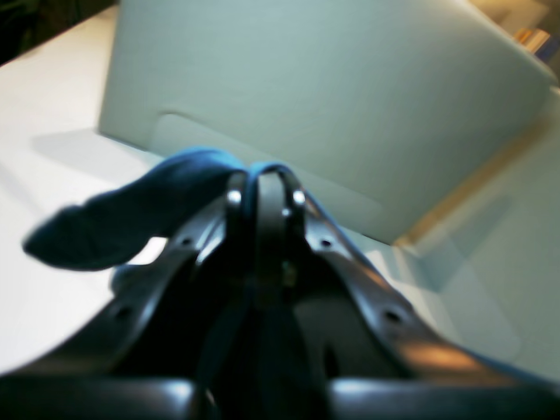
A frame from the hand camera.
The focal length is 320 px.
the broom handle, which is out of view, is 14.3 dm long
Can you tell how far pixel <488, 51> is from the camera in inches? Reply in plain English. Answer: It's 22.7 in away.
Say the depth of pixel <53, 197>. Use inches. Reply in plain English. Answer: Roughly 18.1 in from the viewpoint.
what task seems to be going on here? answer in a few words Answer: handling a dark blue cloth
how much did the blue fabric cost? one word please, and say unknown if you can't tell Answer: unknown
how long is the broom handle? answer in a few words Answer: 14.3 dm long
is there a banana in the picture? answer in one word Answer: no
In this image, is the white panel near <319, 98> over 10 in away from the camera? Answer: Yes
